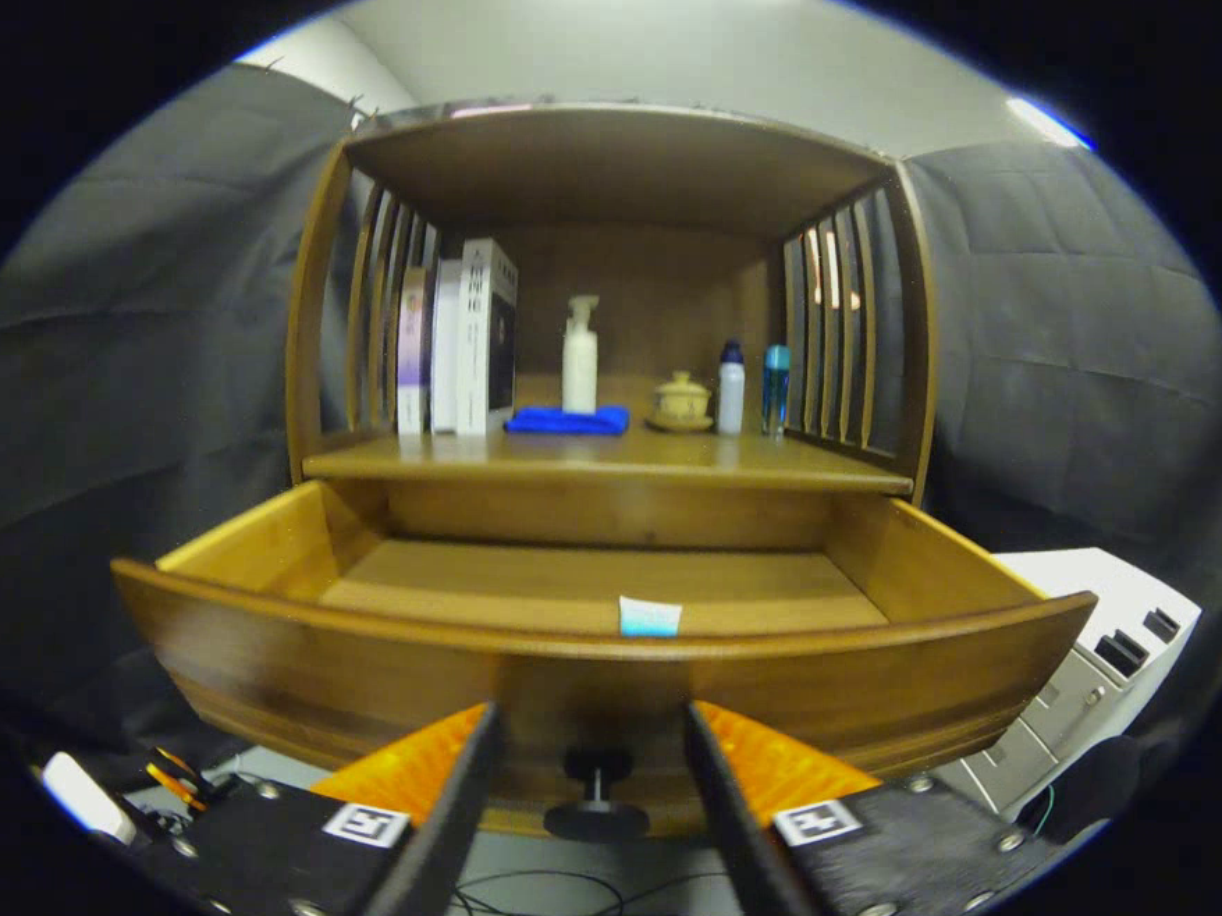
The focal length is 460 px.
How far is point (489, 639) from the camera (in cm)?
12.6
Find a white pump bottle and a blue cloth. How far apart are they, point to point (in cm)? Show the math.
White pump bottle: pixel (581, 337), depth ≈ 52.9 cm
Blue cloth: pixel (537, 418), depth ≈ 52.5 cm
Difference across the image ≈ 13.3 cm
Depth difference = 52.9 - 52.5 = 0.4 cm
Total distance = sqrt(difference across the image^2 + depth difference^2) = sqrt(13.3^2 + 0.4^2) = 13.3 cm
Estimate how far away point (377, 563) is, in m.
0.417
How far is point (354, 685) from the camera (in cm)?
13.4
